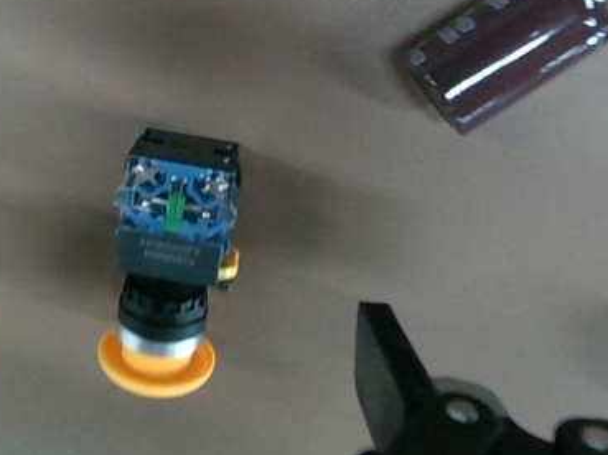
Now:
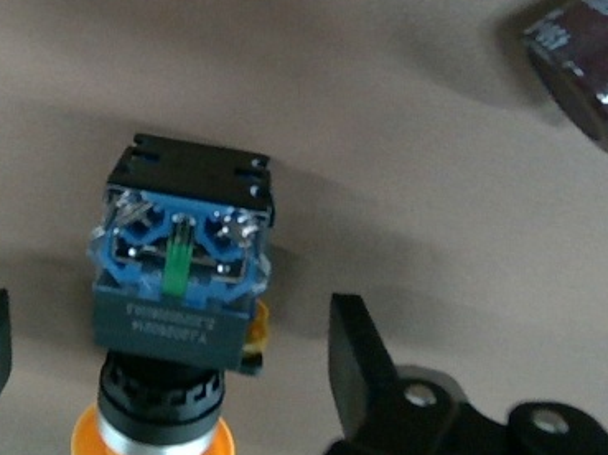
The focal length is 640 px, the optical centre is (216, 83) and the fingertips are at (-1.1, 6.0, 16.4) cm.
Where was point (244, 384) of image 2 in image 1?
[221, 299]
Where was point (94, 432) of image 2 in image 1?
[114, 336]
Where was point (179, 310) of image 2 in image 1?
[176, 242]
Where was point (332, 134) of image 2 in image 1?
[281, 124]
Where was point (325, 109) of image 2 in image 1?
[276, 107]
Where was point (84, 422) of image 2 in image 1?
[107, 336]
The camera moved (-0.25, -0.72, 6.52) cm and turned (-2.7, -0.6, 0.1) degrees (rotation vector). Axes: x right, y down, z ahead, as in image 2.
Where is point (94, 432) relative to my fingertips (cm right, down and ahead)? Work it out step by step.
Match in image 1: (114, 336)
Lens distortion: small
Corrected for the turn = (114, 336) rotated by (2.7, 0.6, -0.1) degrees = (123, 302)
Shift in y = 302 - 432 = -130 px
Pixels from centre = 302 - 83 = 219 px
Depth = (focal length · move down - pixels from centre · move ahead) / shift = (640 · (-0.72) - 219 · 6.52) / (-130) = (-460.8 - 1427.88) / (-130) = -1888.68 / (-130) = 14.5 cm
Right of the camera = (x - centre x) · depth / focal length = (94 - 216) · 14.5 / 640 = -2.8 cm
Down from the camera = (y - centre y) · depth / focal length = (432 - 83) · 14.5 / 640 = 7.9 cm
From the fingertips = (right, down, depth) - fingertips = (-2.8, 7.9, 14.5) - (-1.1, 6.0, 16.4) = (-1.7, 1.9, -1.9) cm
Would closing now pinch that exact spot? maybe
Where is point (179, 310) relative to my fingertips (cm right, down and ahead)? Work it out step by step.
Match in image 1: (176, 242)
Lens distortion: small
Corrected for the turn = (176, 242) rotated by (2.7, 0.6, -0.1) degrees = (183, 210)
Shift in y = 210 - 310 = -100 px
Pixels from centre = 210 - 83 = 127 px
Depth = (focal length · move down - pixels from centre · move ahead) / shift = (640 · (-0.72) - 127 · 6.52) / (-100) = (-460.8 - 828.04) / (-100) = -1288.84 / (-100) = 12.9 cm
Right of the camera = (x - centre x) · depth / focal length = (179 - 216) · 12.9 / 640 = -0.7 cm
Down from the camera = (y - centre y) · depth / focal length = (310 - 83) · 12.9 / 640 = 4.6 cm
From the fingertips = (right, down, depth) - fingertips = (-0.7, 4.6, 12.9) - (-1.1, 6.0, 16.4) = (0.4, -1.4, -3.5) cm
Would closing now pinch that exact spot? maybe
